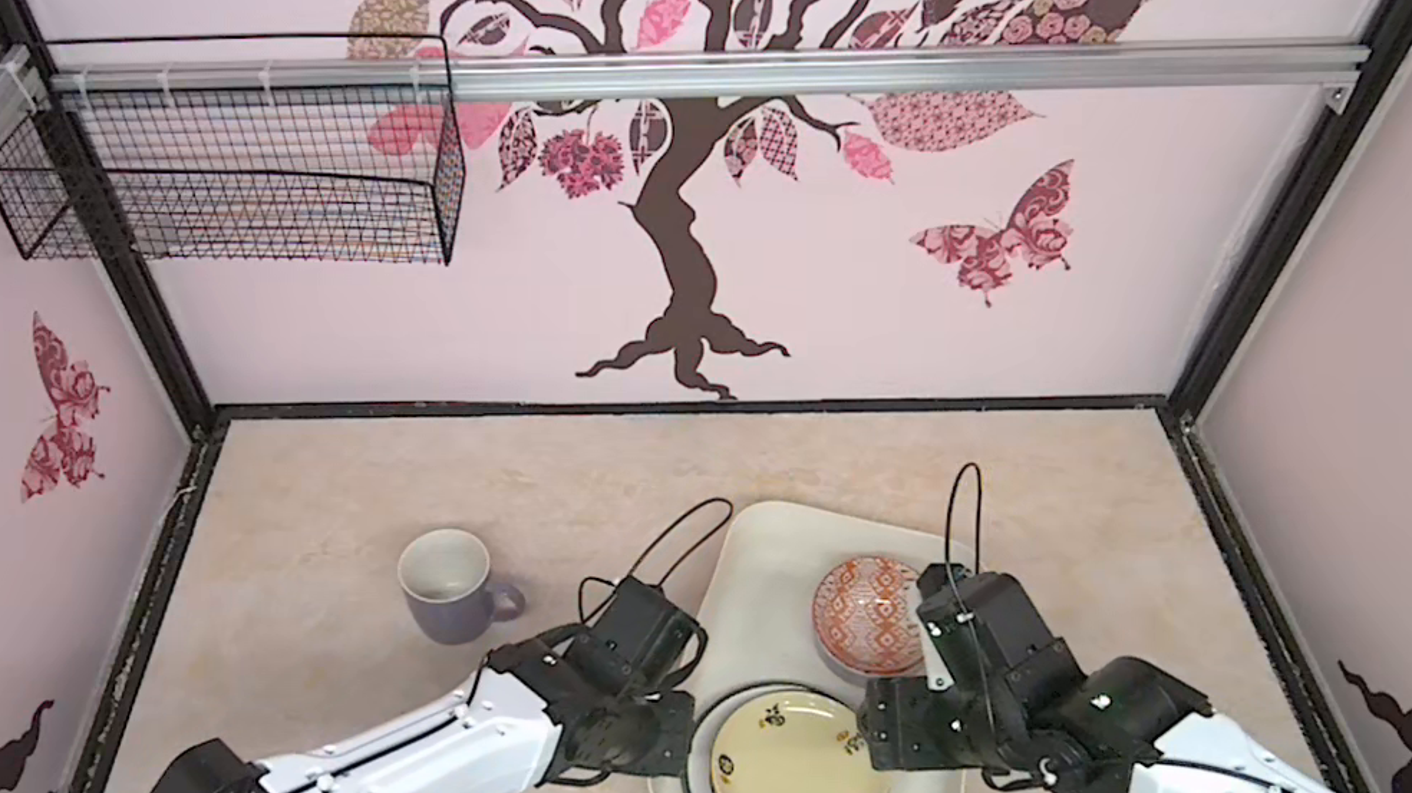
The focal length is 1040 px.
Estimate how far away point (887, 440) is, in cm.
120.5
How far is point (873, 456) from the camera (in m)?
1.195
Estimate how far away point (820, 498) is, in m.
1.152
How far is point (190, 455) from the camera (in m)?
1.251
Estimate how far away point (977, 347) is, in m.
1.223
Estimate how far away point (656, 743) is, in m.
0.790
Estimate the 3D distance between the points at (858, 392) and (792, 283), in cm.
17.8
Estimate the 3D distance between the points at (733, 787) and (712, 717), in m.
0.079
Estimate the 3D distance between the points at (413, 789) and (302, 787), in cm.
5.8
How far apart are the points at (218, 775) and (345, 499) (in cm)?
70.4
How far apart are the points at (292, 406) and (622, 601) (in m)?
0.730
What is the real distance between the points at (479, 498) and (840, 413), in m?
0.432
